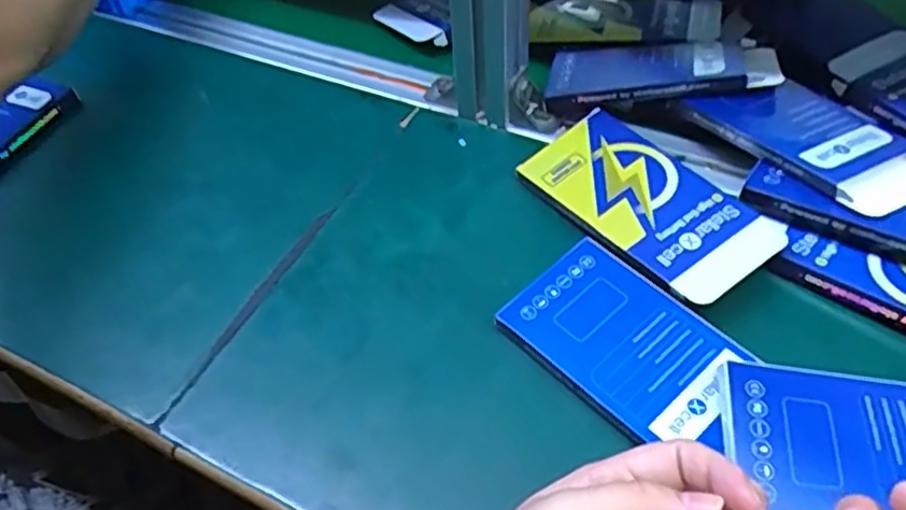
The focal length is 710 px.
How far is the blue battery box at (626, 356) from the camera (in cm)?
38.1
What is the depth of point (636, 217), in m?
0.43
